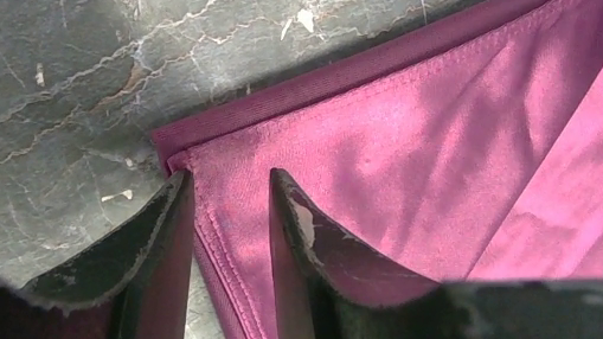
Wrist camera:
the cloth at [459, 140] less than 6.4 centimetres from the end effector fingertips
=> Nope.
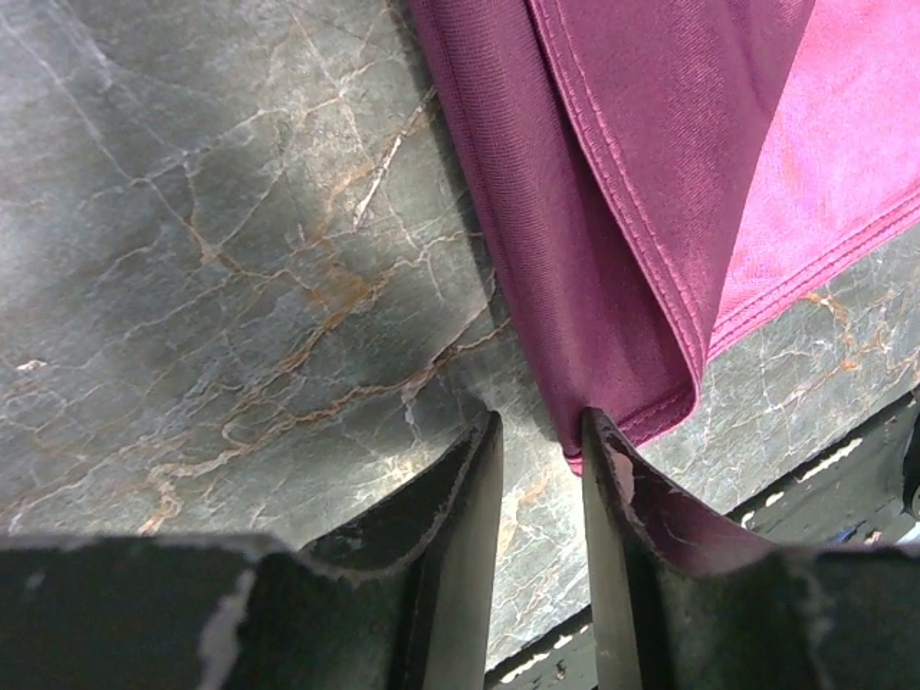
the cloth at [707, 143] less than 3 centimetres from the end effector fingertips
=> Nope.
